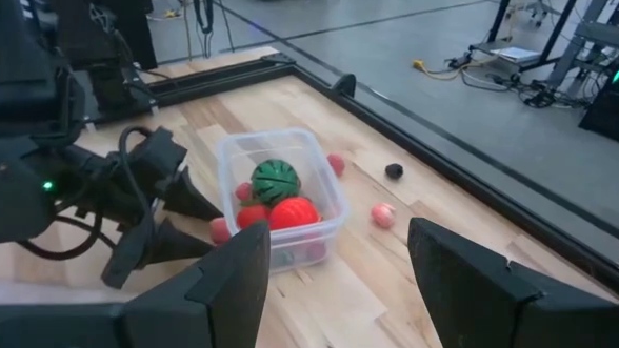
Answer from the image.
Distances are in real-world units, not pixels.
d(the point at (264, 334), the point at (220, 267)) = 29 centimeters
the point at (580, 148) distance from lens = 216 centimeters
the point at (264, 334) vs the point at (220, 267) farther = The point at (264, 334)
